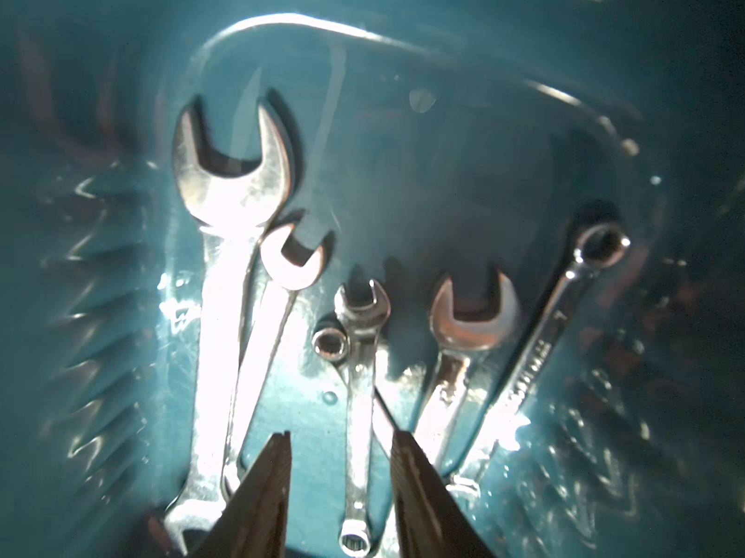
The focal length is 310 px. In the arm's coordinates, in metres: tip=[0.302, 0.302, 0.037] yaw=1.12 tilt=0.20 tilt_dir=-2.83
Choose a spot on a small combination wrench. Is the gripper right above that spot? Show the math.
Small combination wrench: at (600, 245)
Where the gripper would land: (346, 404)
Offset right in the picture ≈ 0.069 m
Offset up in the picture ≈ 0.059 m
Picture right, in the arm's axes = (cos(yaw), sin(yaw)) = (cos(1.12), sin(1.12)) = (0.436, 0.900)
Picture up, in the arm's axes = (-sin(yaw), cos(yaw)) = (-0.900, 0.436)
Move = offset right × picture right + offset up × picture up = 0.069 × (0.436, 0.900) + 0.059 × (-0.900, 0.436) = (-0.023, 0.088) m
New position = tip + move = (0.302, 0.302) + (-0.023, 0.088) = (0.279, 0.390) m
Length of the move = √((-0.023)² + 0.088²) = 0.091 m
Lined up (within 0.02 m)? 0.091 ≥ 0.02, so no
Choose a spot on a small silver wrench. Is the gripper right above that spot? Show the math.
Small silver wrench: at (293, 277)
Where the gripper would land: (346, 404)
Offset right in the picture ≈ -0.017 m
Offset up in the picture ≈ 0.045 m
Picture right, in the arm's axes = (cos(yaw), sin(yaw)) = (cos(1.12), sin(1.12)) = (0.436, 0.900)
Picture up, in the arm's axes = (-sin(yaw), cos(yaw)) = (-0.900, 0.436)
Move = offset right × picture right + offset up × picture up = -0.017 × (0.436, 0.900) + 0.045 × (-0.900, 0.436) = (-0.048, 0.004) m
New position = tip + move = (0.302, 0.302) + (-0.048, 0.004) = (0.254, 0.306) m
Length of the move = √((-0.048)² + 0.004²) = 0.048 m
Lined up (within 0.02 m)? 0.048 ≥ 0.02, so no
